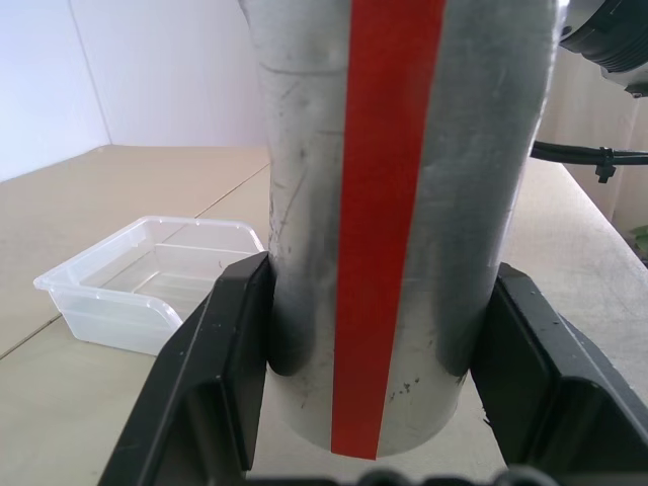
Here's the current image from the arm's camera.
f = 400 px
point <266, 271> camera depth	84 mm.
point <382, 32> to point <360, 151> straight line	16 mm.
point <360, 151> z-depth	58 mm.
